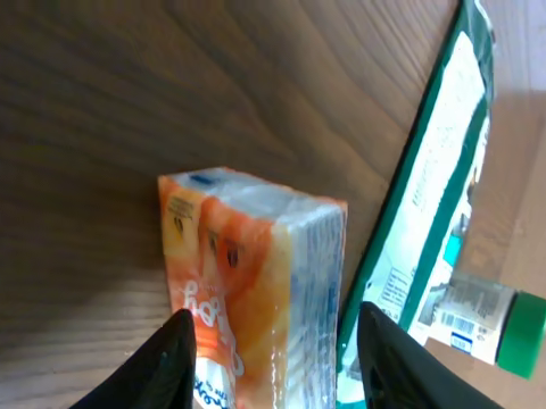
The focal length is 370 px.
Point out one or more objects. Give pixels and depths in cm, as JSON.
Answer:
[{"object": "orange-and-white packet", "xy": [249, 284], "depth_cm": 8.2}]

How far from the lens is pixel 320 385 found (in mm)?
100

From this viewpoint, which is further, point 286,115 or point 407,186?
point 407,186

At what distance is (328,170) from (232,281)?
98 mm

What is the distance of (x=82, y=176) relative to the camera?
9.1 cm

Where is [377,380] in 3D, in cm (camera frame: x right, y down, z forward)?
(2.3, 3.9, 8.3)

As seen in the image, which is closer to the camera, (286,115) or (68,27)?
(68,27)

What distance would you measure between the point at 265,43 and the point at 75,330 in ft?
0.347

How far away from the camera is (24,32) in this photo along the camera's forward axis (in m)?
0.076

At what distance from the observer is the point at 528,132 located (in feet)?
1.812

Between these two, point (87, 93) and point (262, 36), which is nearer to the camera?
point (87, 93)

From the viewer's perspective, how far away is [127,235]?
0.103m

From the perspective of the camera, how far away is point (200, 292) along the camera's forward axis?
0.098 metres

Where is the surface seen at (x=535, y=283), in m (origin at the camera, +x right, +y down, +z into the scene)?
(0.442, 0.133, 0.622)

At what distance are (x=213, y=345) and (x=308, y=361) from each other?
0.084ft

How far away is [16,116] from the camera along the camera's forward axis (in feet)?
0.255

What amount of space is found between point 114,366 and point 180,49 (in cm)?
9.5

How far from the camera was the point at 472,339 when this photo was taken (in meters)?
0.300
